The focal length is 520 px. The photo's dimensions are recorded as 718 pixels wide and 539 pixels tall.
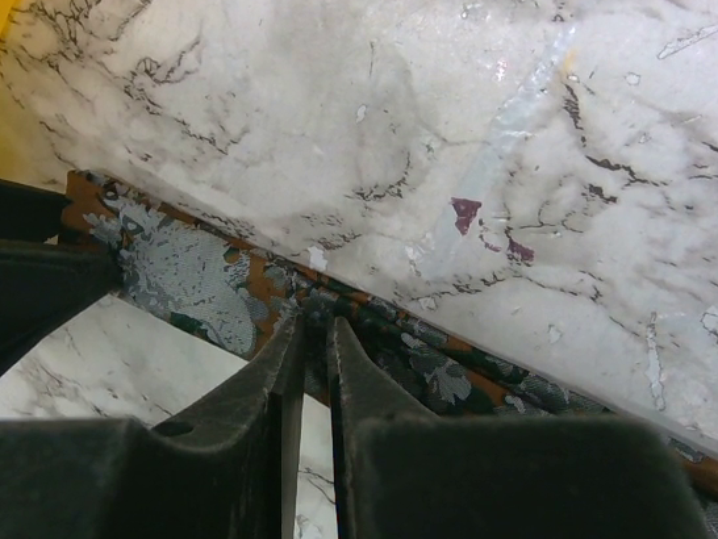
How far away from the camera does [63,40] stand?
0.579ft

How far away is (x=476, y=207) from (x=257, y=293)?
0.220 feet

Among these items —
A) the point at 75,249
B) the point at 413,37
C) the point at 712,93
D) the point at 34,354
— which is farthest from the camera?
the point at 34,354

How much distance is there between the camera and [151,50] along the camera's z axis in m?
0.16

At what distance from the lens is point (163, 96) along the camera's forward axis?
0.16 meters

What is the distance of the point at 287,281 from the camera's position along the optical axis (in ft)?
0.48

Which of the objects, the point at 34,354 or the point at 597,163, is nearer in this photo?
the point at 597,163

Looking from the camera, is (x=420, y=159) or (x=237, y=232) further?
(x=237, y=232)

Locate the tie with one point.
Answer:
[196,275]

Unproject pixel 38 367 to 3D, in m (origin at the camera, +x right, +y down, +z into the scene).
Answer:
(-0.140, 0.043, 0.218)

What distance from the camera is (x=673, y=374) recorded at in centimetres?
12.2

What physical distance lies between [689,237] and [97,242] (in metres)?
0.17

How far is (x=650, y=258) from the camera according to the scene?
0.12 metres

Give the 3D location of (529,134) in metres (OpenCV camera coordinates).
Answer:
(0.041, -0.032, 0.125)

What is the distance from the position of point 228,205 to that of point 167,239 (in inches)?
0.86

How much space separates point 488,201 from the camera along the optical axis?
0.431 ft

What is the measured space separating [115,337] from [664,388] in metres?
0.18

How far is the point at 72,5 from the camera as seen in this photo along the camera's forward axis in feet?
0.56
